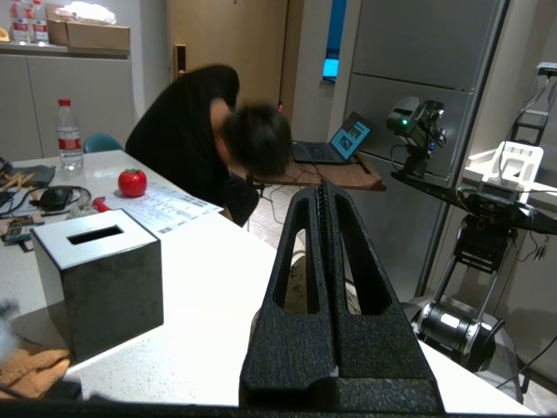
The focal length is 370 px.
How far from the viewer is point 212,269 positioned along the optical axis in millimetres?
754

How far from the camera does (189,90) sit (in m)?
1.27

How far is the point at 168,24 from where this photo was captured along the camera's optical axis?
2.51m

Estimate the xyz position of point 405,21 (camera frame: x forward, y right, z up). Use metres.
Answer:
(1.619, 0.564, 0.830)

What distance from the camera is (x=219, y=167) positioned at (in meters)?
1.28

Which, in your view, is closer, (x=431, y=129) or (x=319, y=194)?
(x=319, y=194)

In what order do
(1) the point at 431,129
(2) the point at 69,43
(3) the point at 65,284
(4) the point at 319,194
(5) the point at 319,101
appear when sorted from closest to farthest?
(4) the point at 319,194 → (3) the point at 65,284 → (1) the point at 431,129 → (2) the point at 69,43 → (5) the point at 319,101

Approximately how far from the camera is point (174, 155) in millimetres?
1283

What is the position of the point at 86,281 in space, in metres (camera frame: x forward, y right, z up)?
(0.494, -0.253, -0.095)

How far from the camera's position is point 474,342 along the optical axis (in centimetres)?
127.8

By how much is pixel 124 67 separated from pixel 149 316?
213.1cm

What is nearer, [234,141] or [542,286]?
[234,141]

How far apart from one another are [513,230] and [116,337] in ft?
3.79

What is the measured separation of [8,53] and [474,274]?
8.075 ft

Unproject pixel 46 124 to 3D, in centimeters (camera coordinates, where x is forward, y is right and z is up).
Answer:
(210.9, -130.0, 47.5)

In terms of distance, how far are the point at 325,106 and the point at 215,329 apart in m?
3.57

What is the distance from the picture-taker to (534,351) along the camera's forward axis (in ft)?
4.69

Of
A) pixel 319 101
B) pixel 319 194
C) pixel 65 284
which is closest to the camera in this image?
pixel 319 194

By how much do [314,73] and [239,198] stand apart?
265.7 cm

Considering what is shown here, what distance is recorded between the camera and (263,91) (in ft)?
10.42

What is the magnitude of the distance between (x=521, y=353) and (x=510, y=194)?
766 mm

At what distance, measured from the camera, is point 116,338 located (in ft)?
1.81

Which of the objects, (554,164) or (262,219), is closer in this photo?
(554,164)
